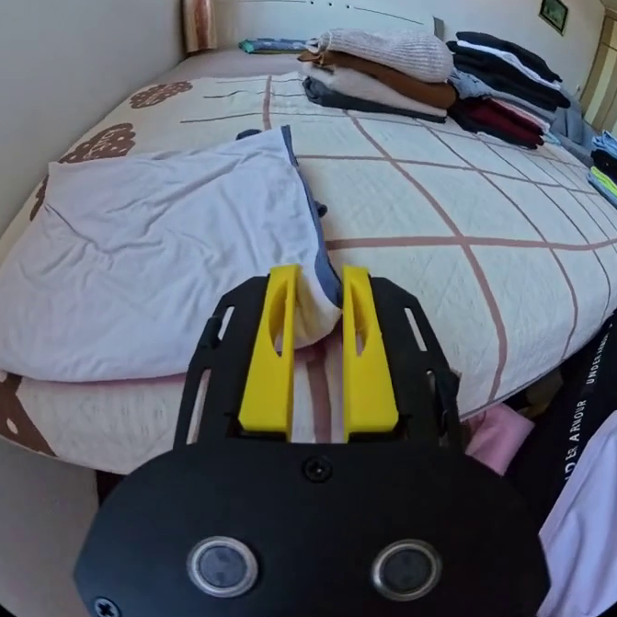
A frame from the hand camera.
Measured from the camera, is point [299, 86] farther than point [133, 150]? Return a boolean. true
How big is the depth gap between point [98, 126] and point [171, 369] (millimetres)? 312
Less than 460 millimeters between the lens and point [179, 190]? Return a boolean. true
